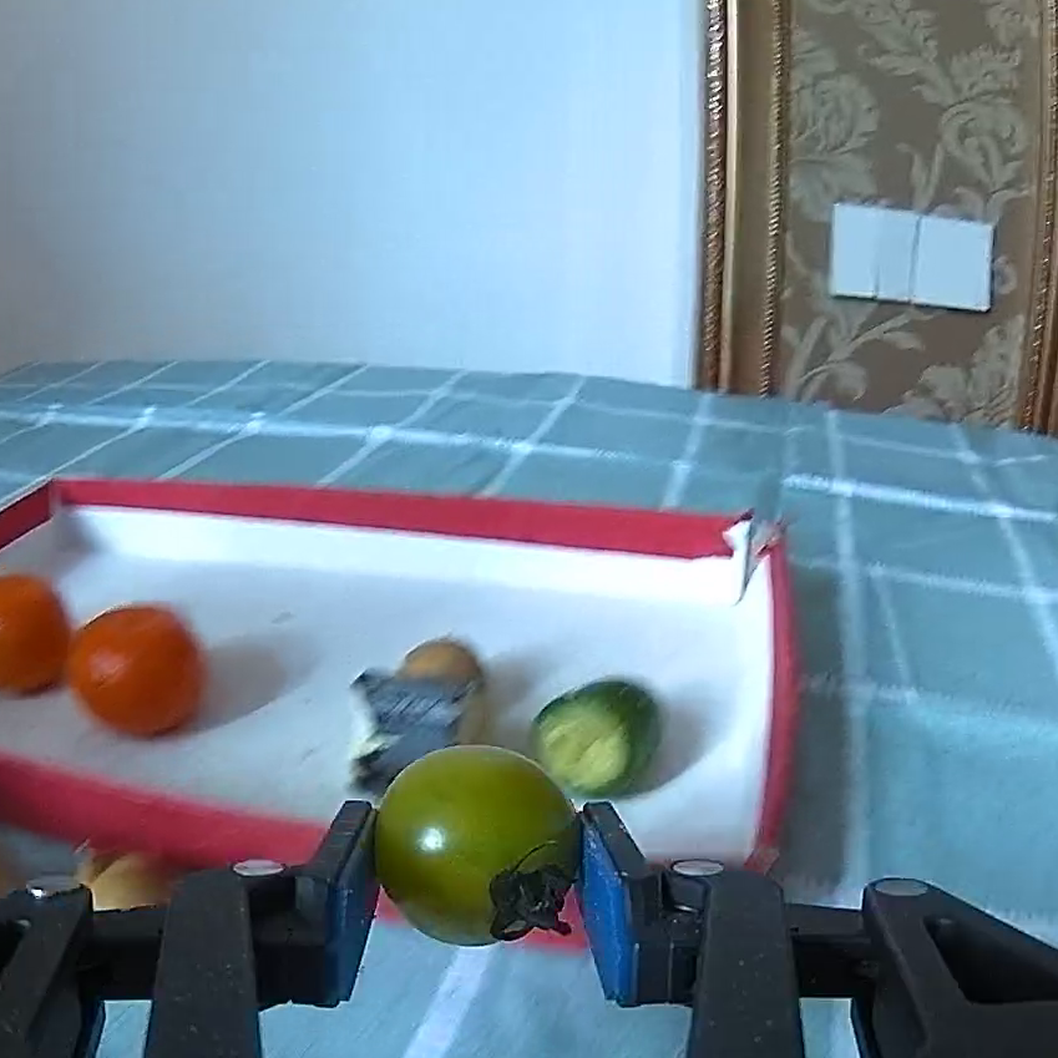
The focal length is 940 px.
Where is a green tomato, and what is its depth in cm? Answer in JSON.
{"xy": [474, 841], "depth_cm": 11.7}
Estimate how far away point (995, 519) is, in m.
0.435
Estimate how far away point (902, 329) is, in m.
0.809
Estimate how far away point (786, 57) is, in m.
0.705
